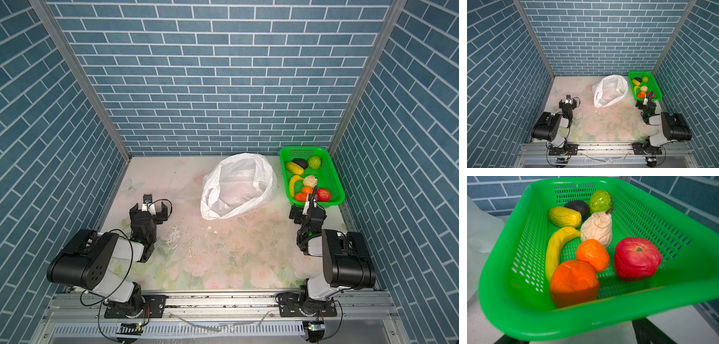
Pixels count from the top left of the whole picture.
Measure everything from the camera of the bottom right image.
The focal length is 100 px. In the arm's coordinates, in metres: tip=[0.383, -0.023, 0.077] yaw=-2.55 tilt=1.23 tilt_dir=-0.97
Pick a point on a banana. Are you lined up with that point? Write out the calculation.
Banana: pixel (555, 246)
Where the gripper would land, going straight down: (579, 316)
Error right in the image ≈ -0.050 m
Error up in the image ≈ 0.125 m
Image right, in the arm's axes = (cos(yaw), sin(yaw)) = (cos(-2.55), sin(-2.55)) = (-0.830, -0.558)
Image up, in the arm's axes = (-sin(yaw), cos(yaw)) = (0.558, -0.830)
Move = error right × image right + error up × image up = -0.050 × (-0.830, -0.558) + 0.125 × (0.558, -0.830) = (0.111, -0.076) m
Goal = tip + move = (0.383, -0.023) + (0.111, -0.076) = (0.494, -0.099) m
Length of the move = √(0.111² + (-0.076)²) = 0.135 m
Lined up (within 0.02 m)? 0.135 ≥ 0.02, so no
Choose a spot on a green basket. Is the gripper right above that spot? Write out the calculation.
Green basket: pixel (636, 317)
Where the gripper would land, going straight down: (579, 316)
Error right in the image ≈ 0.040 m
Error up in the image ≈ -0.009 m
Image right, in the arm's axes = (cos(yaw), sin(yaw)) = (cos(-2.55), sin(-2.55)) = (-0.830, -0.558)
Image up, in the arm's axes = (-sin(yaw), cos(yaw)) = (0.558, -0.830)
Move = error right × image right + error up × image up = 0.040 × (-0.830, -0.558) + (-0.009) × (0.558, -0.830) = (-0.038, -0.015) m
Goal = tip + move = (0.383, -0.023) + (-0.038, -0.015) = (0.345, -0.038) m
Length of the move = √((-0.038)² + (-0.015)²) = 0.041 m
Lined up (within 0.02 m)? 0.041 ≥ 0.02, so no
